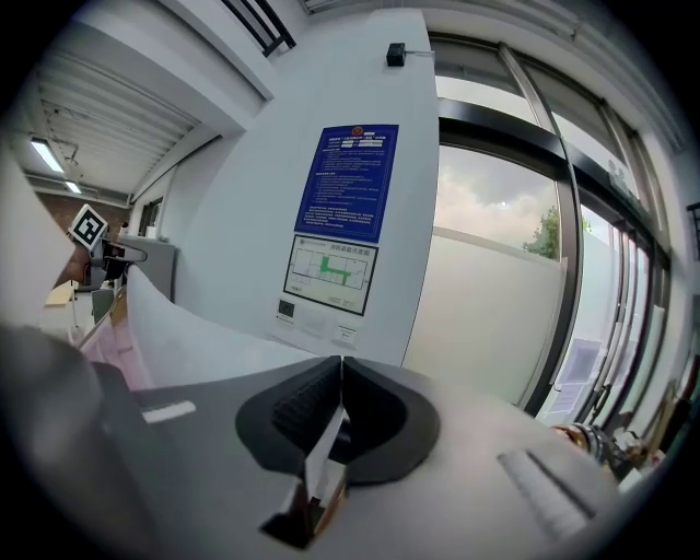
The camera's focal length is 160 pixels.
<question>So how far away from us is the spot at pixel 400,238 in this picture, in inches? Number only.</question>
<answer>18.0</answer>
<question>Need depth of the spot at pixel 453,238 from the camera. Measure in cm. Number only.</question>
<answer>71.2</answer>
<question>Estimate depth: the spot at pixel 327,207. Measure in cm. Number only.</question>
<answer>52.0</answer>
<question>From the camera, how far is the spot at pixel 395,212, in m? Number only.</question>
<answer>0.460</answer>
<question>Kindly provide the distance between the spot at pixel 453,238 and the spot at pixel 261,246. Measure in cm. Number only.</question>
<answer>85.7</answer>
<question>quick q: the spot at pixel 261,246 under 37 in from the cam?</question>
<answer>yep</answer>
